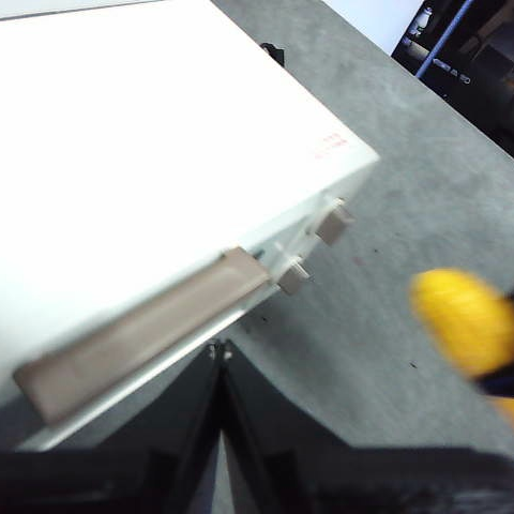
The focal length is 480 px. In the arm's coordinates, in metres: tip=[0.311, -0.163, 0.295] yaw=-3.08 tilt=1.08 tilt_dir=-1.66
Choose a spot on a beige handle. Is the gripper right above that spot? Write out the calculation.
Beige handle: at (65, 379)
Spot straight below the gripper: (166, 470)
Offset right in the image ≈ -0.043 m
Offset up in the image ≈ 0.035 m
Image right, in the arm's axes = (cos(yaw), sin(yaw)) = (cos(-3.08), sin(-3.08)) = (-0.998, -0.062)
Image up, in the arm's axes = (-sin(yaw), cos(yaw)) = (0.062, -0.998)
Move = offset right × image right + offset up × image up = -0.043 × (-0.998, -0.062) + 0.035 × (0.062, -0.998) = (0.045, -0.032) m
New position = tip + move = (0.311, -0.163) + (0.045, -0.032) = (0.356, -0.195) m
Distance to move = √(0.045² + (-0.032)²) = 0.055 m
Lined up (within 0.02 m)? 0.055 ≥ 0.02, so no
